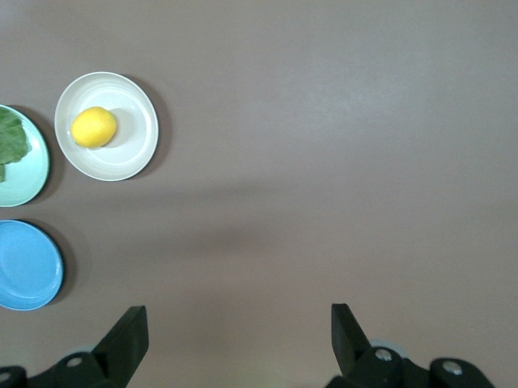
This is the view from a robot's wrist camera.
Q1. A horizontal scan of the image sees the lemon at (x=95, y=126) before the lettuce at (x=10, y=141). At which edge, right or left, does the scan finish?
A1. left

Q2. Drag the beige plate at (x=132, y=158) horizontally toward the nearest side edge of the frame. Which of its sides is at the front, right or left?
A2. left

Q3. If the image were mistakenly rotated 180 degrees, which side of centre would the beige plate at (x=132, y=158) land on, left or right?
A3. right

Q4. Suppose the picture is mirrored left-to-right. Is the lettuce at (x=10, y=141) then to the right or left of the lemon at (x=95, y=126)?
A4. right

